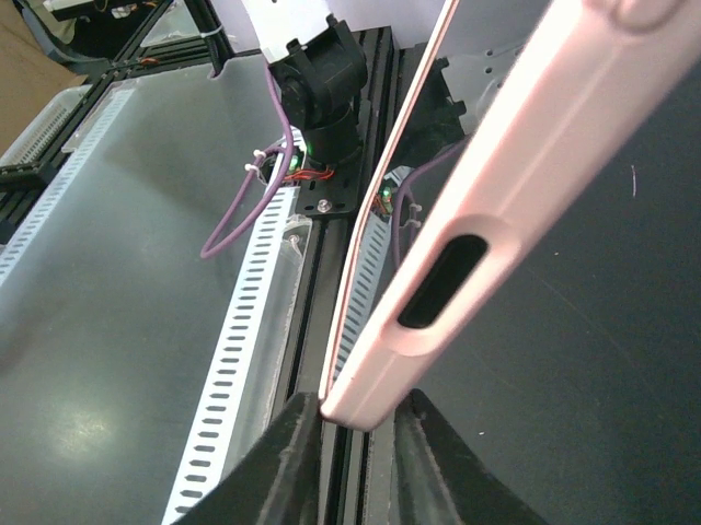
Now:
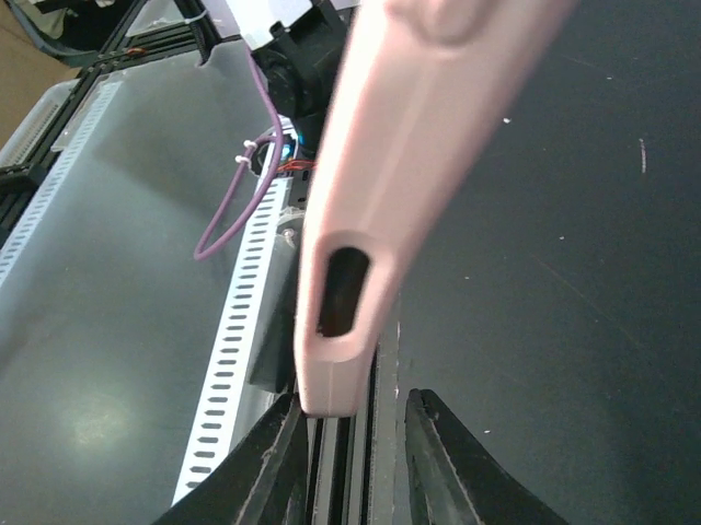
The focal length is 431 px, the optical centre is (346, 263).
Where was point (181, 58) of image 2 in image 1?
[194, 70]
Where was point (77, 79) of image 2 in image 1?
[87, 85]
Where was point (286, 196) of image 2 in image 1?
[293, 204]
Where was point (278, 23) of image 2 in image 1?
[295, 40]
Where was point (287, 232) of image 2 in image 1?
[293, 238]
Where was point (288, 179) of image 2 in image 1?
[295, 188]
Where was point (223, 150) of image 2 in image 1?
[232, 158]
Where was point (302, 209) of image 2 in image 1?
[309, 215]
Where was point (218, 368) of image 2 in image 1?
[221, 365]
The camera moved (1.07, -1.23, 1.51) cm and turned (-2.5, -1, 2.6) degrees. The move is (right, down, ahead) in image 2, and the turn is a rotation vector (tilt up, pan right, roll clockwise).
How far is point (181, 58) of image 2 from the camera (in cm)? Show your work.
Match in image 1: (194, 70)
Lens distortion: small
With the camera's turn undone = (194, 70) rotated by (2.5, 1, -2.6) degrees = (190, 55)
Parallax in x = 190 - 181 = 9 px, too small to triangulate
Estimated depth ≈ 74.2 cm
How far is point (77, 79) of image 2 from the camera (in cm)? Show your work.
Match in image 1: (87, 85)
Lens distortion: small
With the camera's turn undone = (87, 85) rotated by (2.5, 1, -2.6) degrees = (84, 77)
Parallax in x = 84 - 77 = 7 px, too small to triangulate
Estimated depth ≈ 83.6 cm
